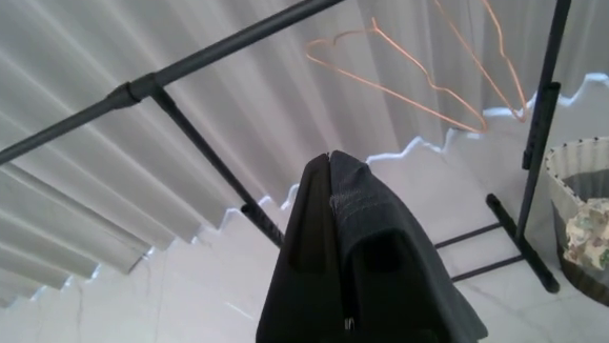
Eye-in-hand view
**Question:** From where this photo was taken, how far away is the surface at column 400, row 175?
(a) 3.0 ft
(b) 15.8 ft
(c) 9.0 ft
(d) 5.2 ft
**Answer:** (d) 5.2 ft

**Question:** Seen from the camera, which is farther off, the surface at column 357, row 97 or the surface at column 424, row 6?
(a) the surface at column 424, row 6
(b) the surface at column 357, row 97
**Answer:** (b) the surface at column 357, row 97

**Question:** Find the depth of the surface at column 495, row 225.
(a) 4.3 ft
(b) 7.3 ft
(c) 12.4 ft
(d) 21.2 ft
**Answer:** (a) 4.3 ft

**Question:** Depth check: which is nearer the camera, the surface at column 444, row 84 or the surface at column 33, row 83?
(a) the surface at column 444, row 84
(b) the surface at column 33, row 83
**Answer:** (b) the surface at column 33, row 83

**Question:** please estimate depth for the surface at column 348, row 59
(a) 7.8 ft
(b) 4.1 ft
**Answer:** (b) 4.1 ft

